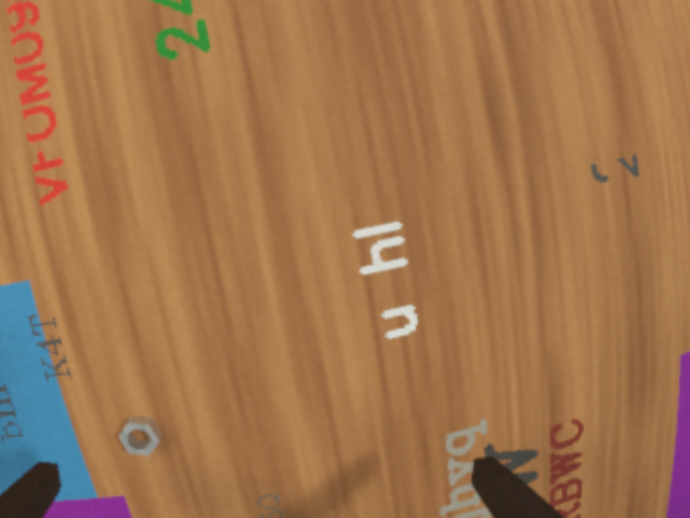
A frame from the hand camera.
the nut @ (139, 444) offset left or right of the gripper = left: 3.4 centimetres
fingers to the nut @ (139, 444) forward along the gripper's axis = 3.3 centimetres
